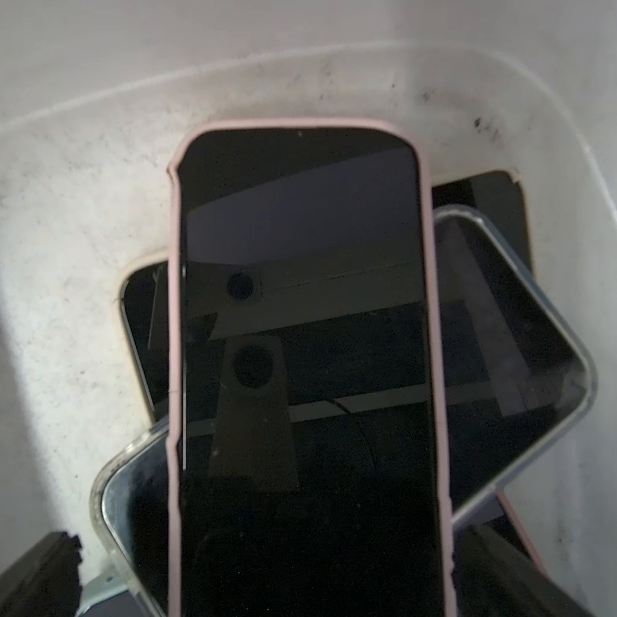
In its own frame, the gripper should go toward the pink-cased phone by 0.8 centimeters to the right and 8.5 centimeters up.
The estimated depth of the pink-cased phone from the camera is 12.8 centimeters.
